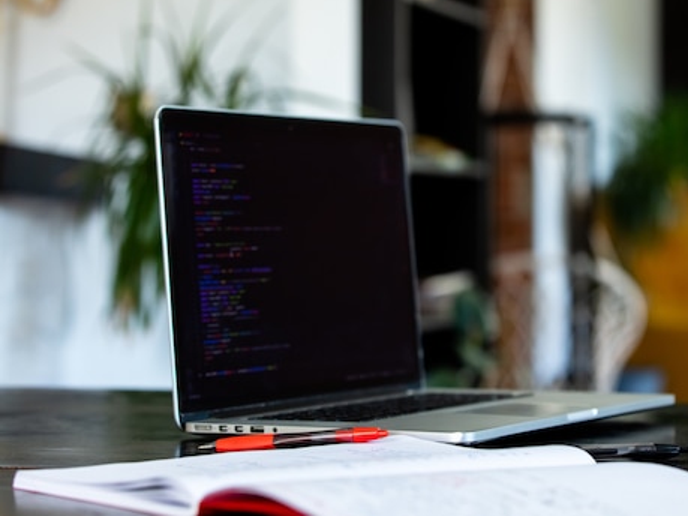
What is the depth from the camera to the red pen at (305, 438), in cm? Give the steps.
Edge pixels: (199, 445), (389, 433)
Physical span parallel to the image plane ≈ 12.7 cm
Apparent span = √((389 − 199)² + (445 − 433)²) = 190 px
Focal length ≈ 1460 px
Depth = focal length × physical span / apparent span = 1460 × 12.7 / 190 = 97.6 cm
